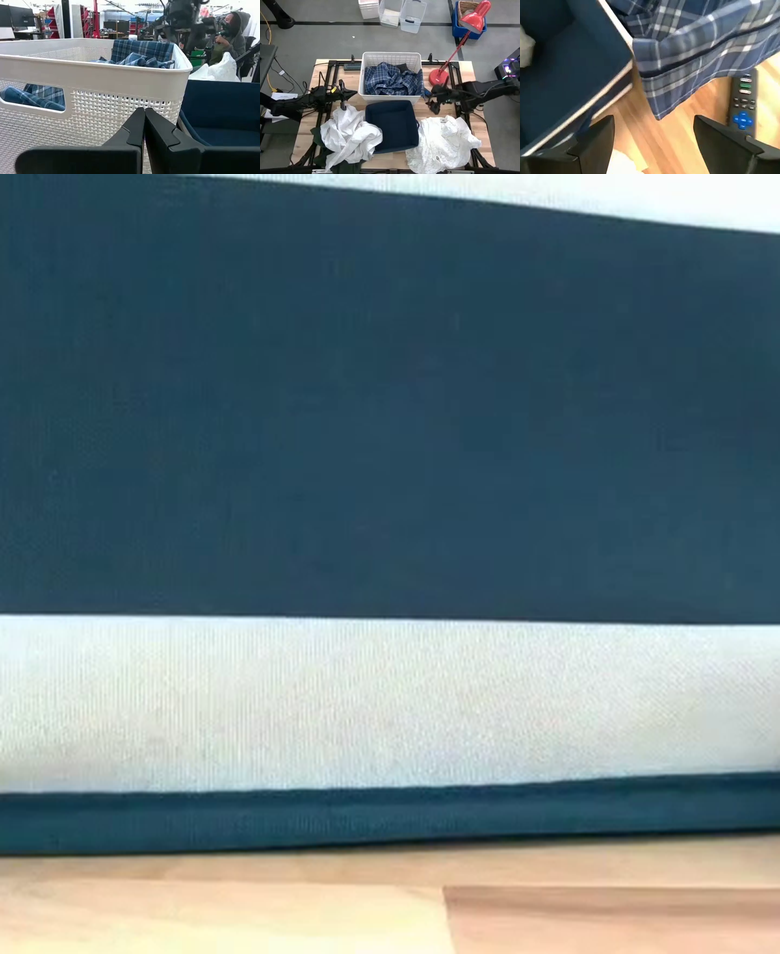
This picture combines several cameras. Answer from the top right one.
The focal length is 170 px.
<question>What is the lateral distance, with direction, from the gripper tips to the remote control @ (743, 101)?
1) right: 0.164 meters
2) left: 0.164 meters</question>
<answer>1)</answer>
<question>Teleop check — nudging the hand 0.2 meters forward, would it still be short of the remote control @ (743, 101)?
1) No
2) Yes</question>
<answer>1)</answer>
